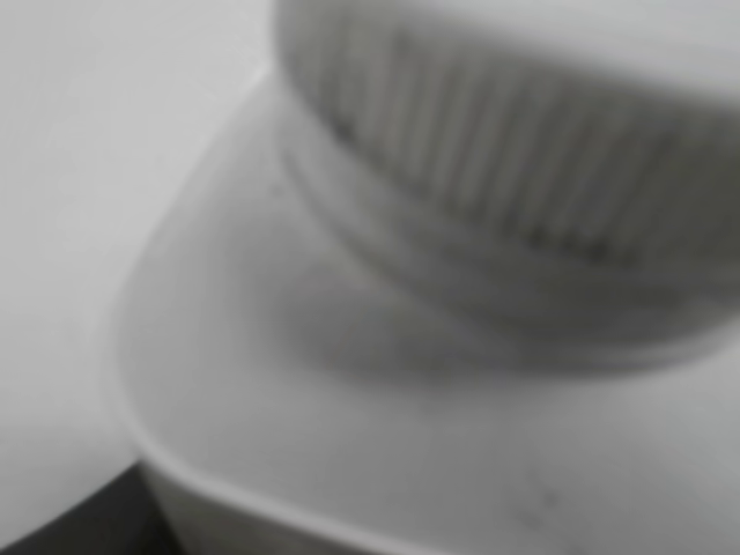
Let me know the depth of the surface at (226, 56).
In camera coordinates, the surface at (226, 56) has a depth of 38.4 centimetres.
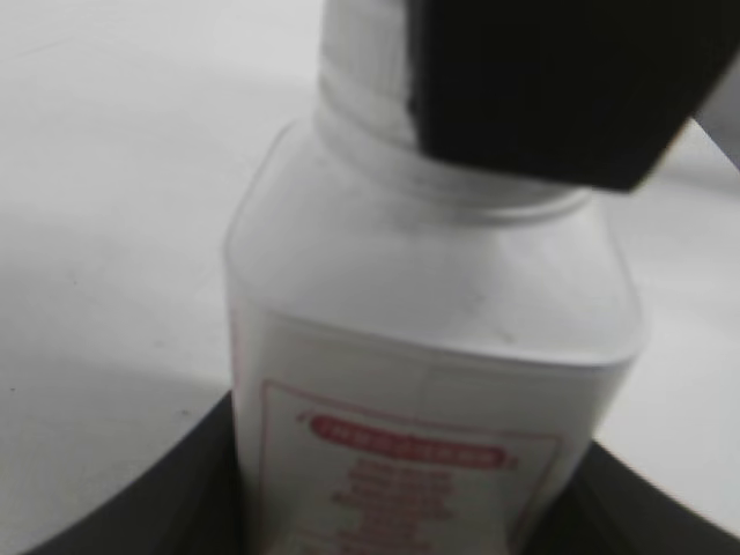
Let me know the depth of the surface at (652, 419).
In camera coordinates, the surface at (652, 419) has a depth of 18.5 centimetres.
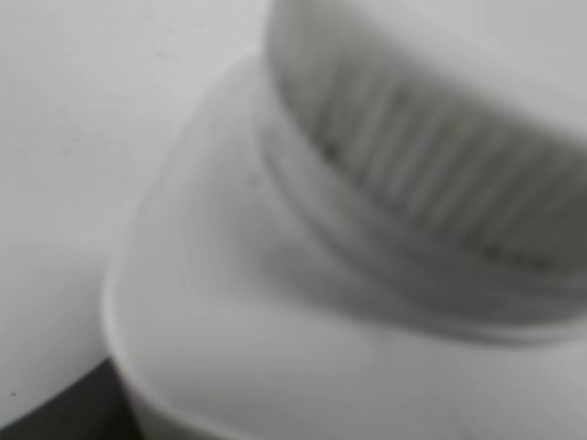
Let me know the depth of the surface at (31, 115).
In camera coordinates, the surface at (31, 115) has a depth of 16.8 centimetres.
